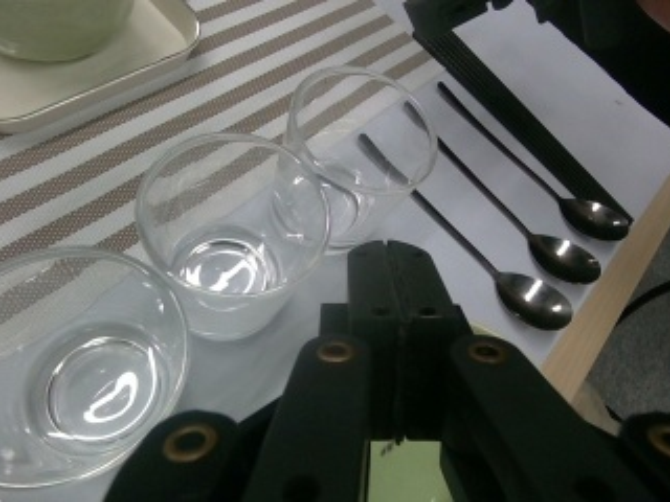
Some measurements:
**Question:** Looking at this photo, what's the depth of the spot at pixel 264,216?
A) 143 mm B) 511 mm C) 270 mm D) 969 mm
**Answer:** C

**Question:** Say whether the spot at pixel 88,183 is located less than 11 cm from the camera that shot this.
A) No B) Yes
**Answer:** A

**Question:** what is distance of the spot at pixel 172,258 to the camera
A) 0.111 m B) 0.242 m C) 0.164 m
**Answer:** B

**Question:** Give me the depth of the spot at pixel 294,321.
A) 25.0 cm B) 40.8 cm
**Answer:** A

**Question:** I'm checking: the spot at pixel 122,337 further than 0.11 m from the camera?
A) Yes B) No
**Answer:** A

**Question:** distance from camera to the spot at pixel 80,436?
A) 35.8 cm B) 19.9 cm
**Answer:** B

